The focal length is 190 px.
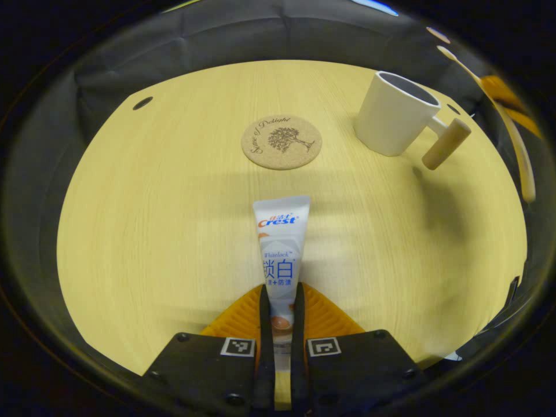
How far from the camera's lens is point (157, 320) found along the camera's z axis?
0.14 metres

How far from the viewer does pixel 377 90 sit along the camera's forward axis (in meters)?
0.14

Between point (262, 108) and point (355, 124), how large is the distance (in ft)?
0.47

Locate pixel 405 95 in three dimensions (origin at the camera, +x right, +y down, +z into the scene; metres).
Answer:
(0.120, -0.124, 0.112)

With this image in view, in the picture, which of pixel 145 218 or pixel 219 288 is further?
pixel 145 218

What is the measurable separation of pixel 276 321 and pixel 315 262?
2.98 inches

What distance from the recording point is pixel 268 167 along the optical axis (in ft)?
0.67

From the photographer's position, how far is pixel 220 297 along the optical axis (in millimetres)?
153

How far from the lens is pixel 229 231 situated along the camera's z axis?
178mm

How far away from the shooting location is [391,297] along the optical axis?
144mm

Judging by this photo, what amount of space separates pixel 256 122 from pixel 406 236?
0.835 feet

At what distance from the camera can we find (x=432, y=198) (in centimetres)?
18.4

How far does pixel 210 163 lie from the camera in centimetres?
21.1

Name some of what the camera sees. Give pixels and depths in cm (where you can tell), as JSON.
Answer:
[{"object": "pale wooden desktop", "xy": [171, 220], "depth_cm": 18.3}, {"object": "round cork coaster", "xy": [281, 141], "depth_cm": 21.9}, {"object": "white cup", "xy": [395, 114], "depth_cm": 14.0}, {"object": "white toothpaste tube", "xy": [280, 249], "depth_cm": 12.8}, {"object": "lifted toothbrush", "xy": [513, 139]}]

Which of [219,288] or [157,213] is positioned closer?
[219,288]

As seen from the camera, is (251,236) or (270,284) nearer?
(270,284)

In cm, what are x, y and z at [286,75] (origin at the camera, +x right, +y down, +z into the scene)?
(1.8, -33.4, 30.8)

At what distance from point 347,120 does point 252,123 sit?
14.2 centimetres
